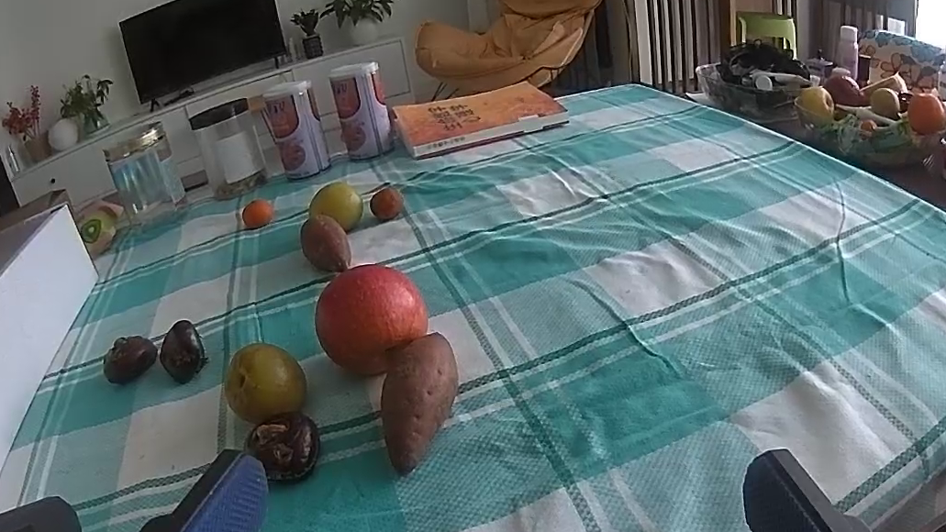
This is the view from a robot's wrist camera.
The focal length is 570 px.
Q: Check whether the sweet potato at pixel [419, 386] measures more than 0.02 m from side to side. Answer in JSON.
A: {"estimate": true}
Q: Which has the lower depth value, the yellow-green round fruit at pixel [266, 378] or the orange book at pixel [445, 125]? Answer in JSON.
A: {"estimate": "yellow-green round fruit"}
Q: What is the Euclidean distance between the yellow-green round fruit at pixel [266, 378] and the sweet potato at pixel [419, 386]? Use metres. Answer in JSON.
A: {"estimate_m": 0.091}
